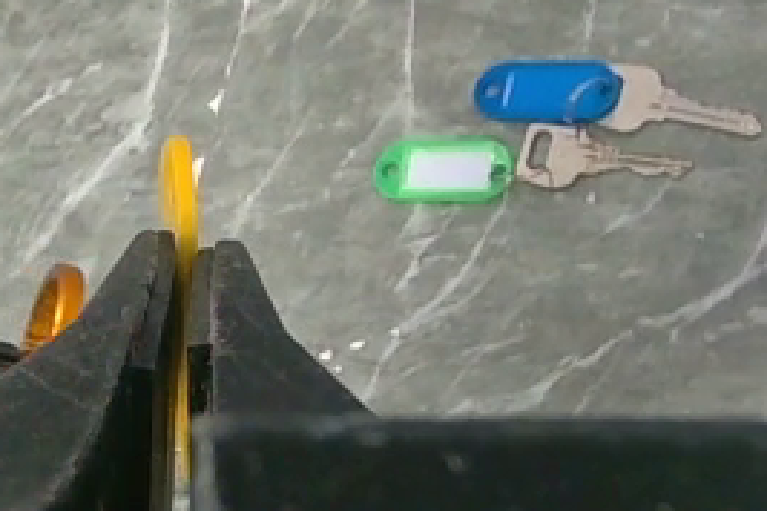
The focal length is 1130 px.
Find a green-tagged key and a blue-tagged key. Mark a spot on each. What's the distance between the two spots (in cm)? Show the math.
Green-tagged key: pixel (417, 170), depth ≈ 38.3 cm
Blue-tagged key: pixel (538, 90), depth ≈ 37.5 cm
Gap across the image ≈ 4.7 cm
Depth gap = 38.3 - 37.5 = 0.8 cm
Distance = sqrt(gap across the image^2 + depth gap^2) = sqrt(4.7^2 + 0.8^2) = 4.8 cm
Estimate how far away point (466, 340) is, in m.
0.349
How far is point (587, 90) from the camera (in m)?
0.365
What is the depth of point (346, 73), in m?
0.419
